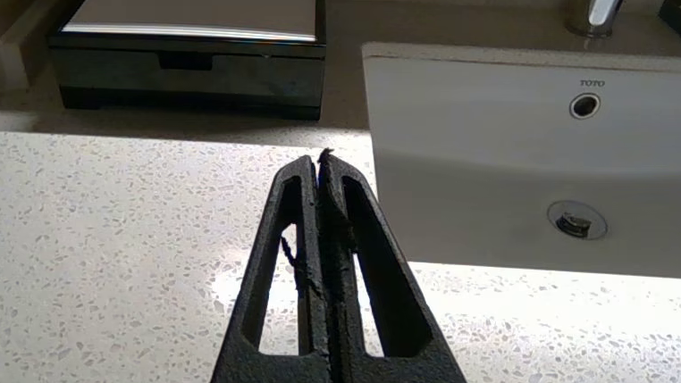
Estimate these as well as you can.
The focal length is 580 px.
Prompt: In terms of distance from the camera, by what margin does point (63, 88) exceed the counter at (54, 252)?
(a) 10.8cm
(b) 21.6cm
(c) 43.5cm
Response: a

Prompt: In terms of distance from the camera, by what margin does point (526, 237) exceed point (117, 303)?
(a) 16.1cm
(b) 28.1cm
Response: b

Prompt: In terms of distance from the camera, by what margin does point (125, 194) exceed point (140, 362)?
(a) 45.4cm
(b) 4.5cm
(c) 9.8cm
(d) 21.1cm
Response: c

Prompt: Along the viewing direction, how far away is point (512, 297)?
(a) 18.9cm
(b) 35.2cm
Response: b

Prompt: depth of point (619, 320)
(a) 54.5cm
(b) 34.7cm
Response: b

